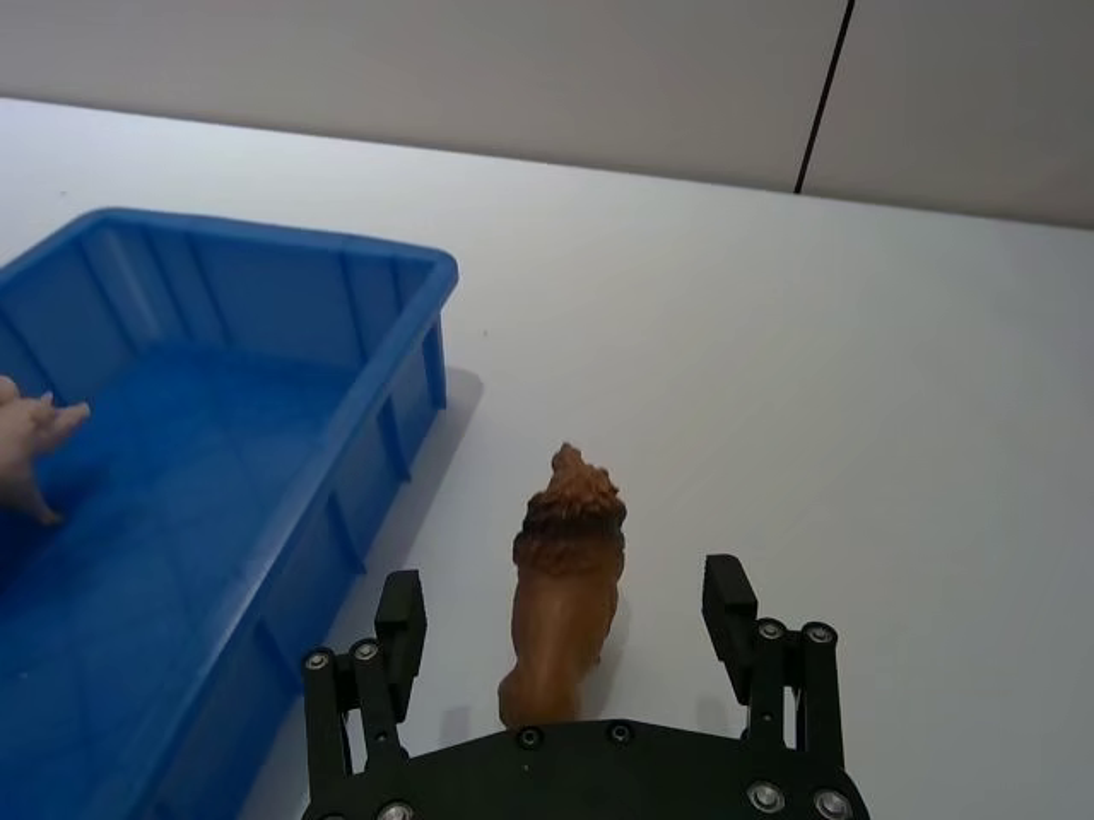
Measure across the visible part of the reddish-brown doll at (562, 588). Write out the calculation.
Actual size ≈ 3.0 cm
Endpoints: (516, 583), (618, 594)
Apparent size = √((618 − 516)² + (594 − 583)²) = 103 px
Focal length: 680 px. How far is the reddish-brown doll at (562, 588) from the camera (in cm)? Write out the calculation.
Distance from the camera = focal length × actual size ÷ apparent size = 680 × 3.0 ÷ 103 = 19.8 cm
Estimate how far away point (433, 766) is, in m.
0.107
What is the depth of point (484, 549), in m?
0.264
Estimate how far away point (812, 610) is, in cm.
25.0
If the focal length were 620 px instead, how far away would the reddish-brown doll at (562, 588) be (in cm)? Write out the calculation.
Distance from the camera = focal length × actual size ÷ apparent size = 620 × 3.0 ÷ 103 = 18.1 cm
